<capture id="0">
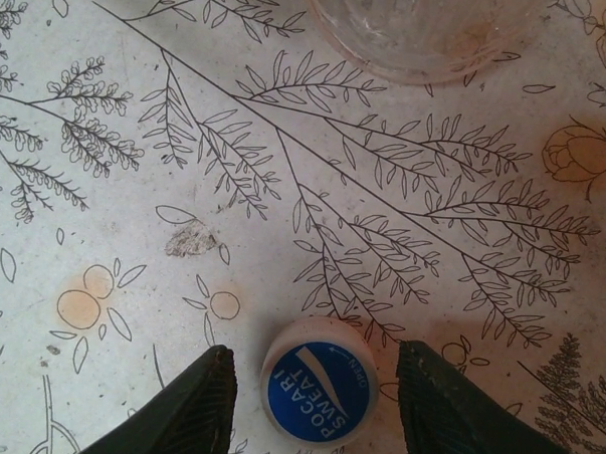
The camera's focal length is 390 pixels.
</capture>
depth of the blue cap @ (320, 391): 9.3 cm
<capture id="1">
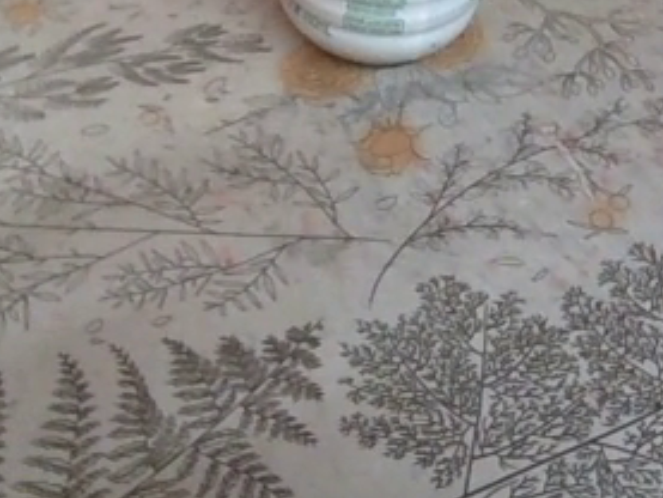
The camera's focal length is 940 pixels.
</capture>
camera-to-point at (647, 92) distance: 29.9 cm
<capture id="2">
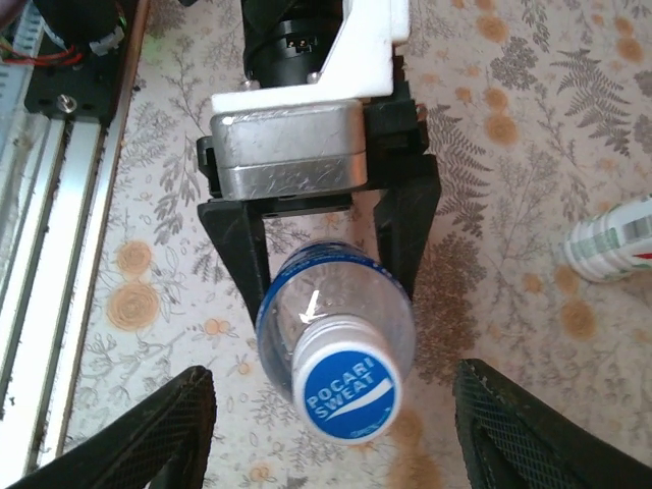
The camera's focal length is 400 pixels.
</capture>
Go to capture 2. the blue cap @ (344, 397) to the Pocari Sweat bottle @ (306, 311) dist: 4.0 cm
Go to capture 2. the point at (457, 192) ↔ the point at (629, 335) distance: 21.8 cm
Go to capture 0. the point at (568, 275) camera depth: 10.6 cm
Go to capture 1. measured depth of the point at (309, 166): 28.0 cm
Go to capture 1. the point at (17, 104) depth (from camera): 29.4 cm
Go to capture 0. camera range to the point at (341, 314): 10.8 cm
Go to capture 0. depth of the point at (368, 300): 10.8 cm
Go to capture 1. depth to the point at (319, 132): 28.7 cm
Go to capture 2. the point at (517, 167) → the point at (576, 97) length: 14.3 cm
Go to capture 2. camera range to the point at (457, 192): 40.3 cm
